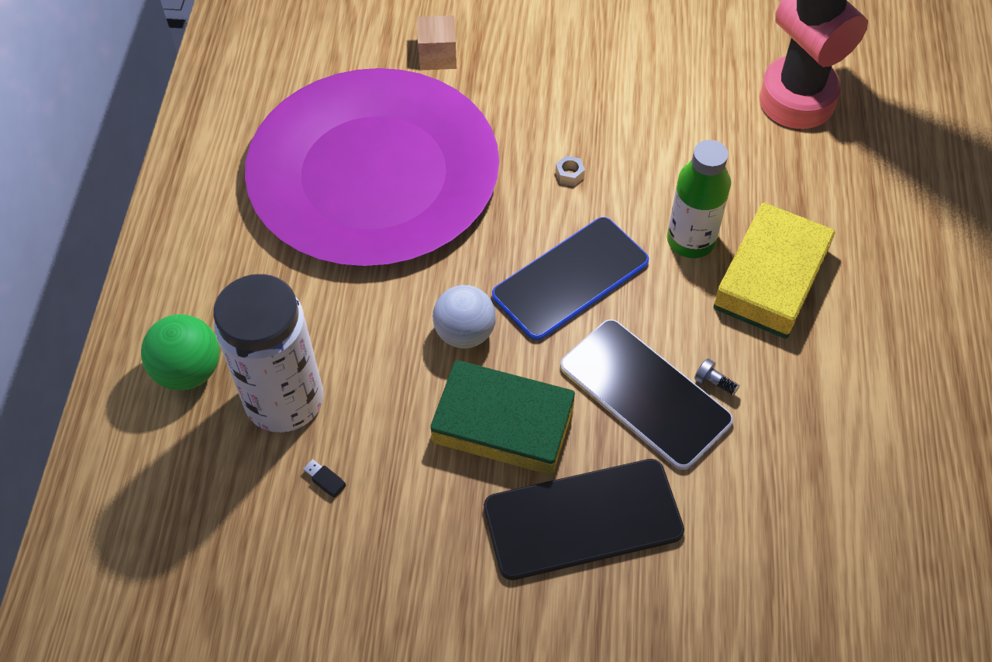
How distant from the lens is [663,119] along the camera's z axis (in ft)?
4.052

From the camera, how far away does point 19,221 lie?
130.4 cm

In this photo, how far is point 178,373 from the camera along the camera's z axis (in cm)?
102.4

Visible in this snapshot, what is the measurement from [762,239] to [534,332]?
0.229 meters

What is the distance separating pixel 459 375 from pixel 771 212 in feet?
1.108

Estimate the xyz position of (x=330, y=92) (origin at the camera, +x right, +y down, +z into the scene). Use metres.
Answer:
(-0.171, -0.246, 1.237)

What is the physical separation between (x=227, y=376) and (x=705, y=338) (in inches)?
17.10

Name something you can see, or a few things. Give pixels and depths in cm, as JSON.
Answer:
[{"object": "sponge", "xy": [773, 270], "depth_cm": 109.4}]

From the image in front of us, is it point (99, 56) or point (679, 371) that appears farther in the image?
point (99, 56)

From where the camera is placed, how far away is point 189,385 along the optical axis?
3.407 ft

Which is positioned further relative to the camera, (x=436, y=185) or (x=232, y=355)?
(x=436, y=185)

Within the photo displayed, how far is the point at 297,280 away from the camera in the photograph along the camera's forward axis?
44.55 inches

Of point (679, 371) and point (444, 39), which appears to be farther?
point (444, 39)

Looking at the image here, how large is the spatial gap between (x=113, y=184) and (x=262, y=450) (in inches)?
26.44

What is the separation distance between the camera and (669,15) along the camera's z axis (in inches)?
51.73

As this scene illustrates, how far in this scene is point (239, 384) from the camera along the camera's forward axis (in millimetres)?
986

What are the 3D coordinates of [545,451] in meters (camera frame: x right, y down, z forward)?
(0.041, 0.101, 1.004)

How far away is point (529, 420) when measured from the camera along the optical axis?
1.020 metres
